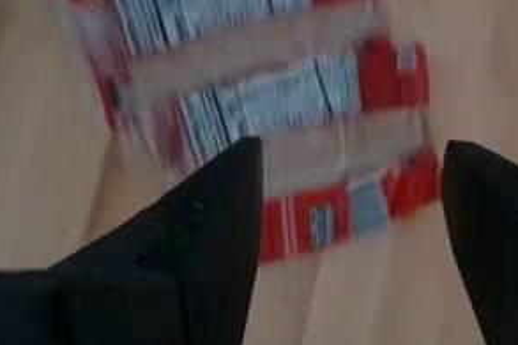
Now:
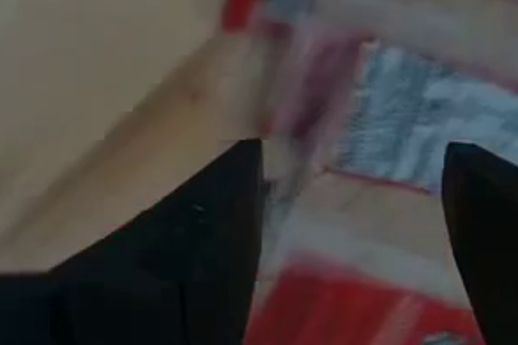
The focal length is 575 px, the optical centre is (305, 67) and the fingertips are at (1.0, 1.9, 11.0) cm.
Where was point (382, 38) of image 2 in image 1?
[182, 92]
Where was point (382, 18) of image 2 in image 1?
[177, 83]
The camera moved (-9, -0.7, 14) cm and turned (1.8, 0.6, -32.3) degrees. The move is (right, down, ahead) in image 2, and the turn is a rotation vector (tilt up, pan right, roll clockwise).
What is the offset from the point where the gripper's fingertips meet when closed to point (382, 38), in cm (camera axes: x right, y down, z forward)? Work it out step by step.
Same point in image 1: (182, 92)
Lens distortion: small
Corrected for the turn = (182, 92) rotated by (-1.8, -0.6, 32.3) degrees = (177, 38)
Disparity in x = 177 - 382 = -205 px
Pixels from centre = 177 - 305 = -128 px
Depth = (focal length * move right - pixels from centre * move ahead) / disparity = (575 * (-9) - (-128) * 14) / (-205) = (-5175 - (-1792)) / (-205) = -3383 / (-205) = 16.5 cm
Right of the camera = (x - centre x) * depth / focal length = (382 - 305) * 16.5 / 575 = 2.2 cm
Down from the camera = (y - centre y) * depth / focal length = (38 - 67) * 16.5 / 575 = -0.8 cm
Offset = (right, down, depth) - fingertips = (2.2, -0.8, 16.5) - (1.0, 1.9, 11.0) = (1.2, -2.7, 5.5) cm
Between the fingers? no
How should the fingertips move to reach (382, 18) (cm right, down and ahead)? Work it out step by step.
Same point in image 1: (177, 83)
Lens distortion: small
Corrected for the turn = (177, 83) rotated by (-1.8, -0.6, 32.3) degrees = (177, 28)
Disparity in x = 177 - 382 = -205 px
Pixels from centre = 177 - 305 = -128 px
Depth = (focal length * move right - pixels from centre * move ahead) / disparity = (575 * (-9) - (-128) * 14) / (-205) = (-5175 - (-1792)) / (-205) = -3383 / (-205) = 16.5 cm
Right of the camera = (x - centre x) * depth / focal length = (382 - 305) * 16.5 / 575 = 2.2 cm
Down from the camera = (y - centre y) * depth / focal length = (18 - 67) * 16.5 / 575 = -1.4 cm
Offset = (right, down, depth) - fingertips = (2.2, -1.4, 16.5) - (1.0, 1.9, 11.0) = (1.2, -3.3, 5.5) cm
Between the fingers? no
